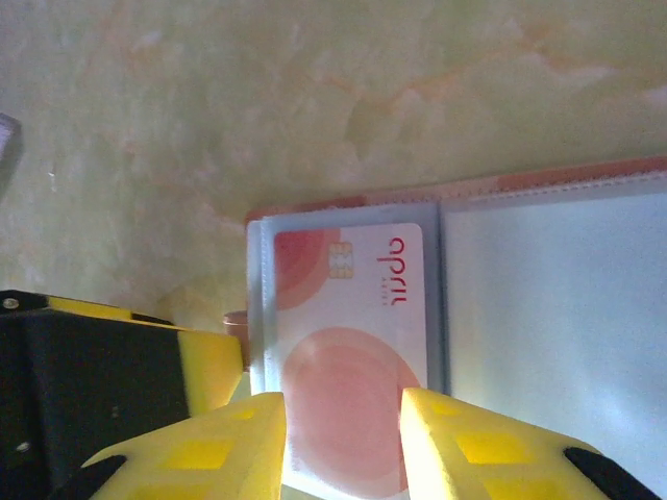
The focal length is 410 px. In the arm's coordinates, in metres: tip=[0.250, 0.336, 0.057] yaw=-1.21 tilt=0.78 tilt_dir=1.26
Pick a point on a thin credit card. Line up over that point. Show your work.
Thin credit card: at (350, 299)
Where the gripper would land: (411, 375)
Offset right in the image ≈ -0.020 m
Offset up in the image ≈ 0.021 m
Image right, in the arm's axes = (cos(yaw), sin(yaw)) = (cos(-1.21), sin(-1.21)) = (0.353, -0.936)
Image up, in the arm's axes = (-sin(yaw), cos(yaw)) = (0.936, 0.353)
Move = offset right × image right + offset up × image up = -0.020 × (0.353, -0.936) + 0.021 × (0.936, 0.353) = (0.013, 0.026) m
Target = tip + move = (0.250, 0.336) + (0.013, 0.026) = (0.263, 0.362) m
Length of the move = √(0.013² + 0.026²) = 0.029 m
Lined up before the move (within 0.02 m)? 0.029 ≥ 0.02, so no
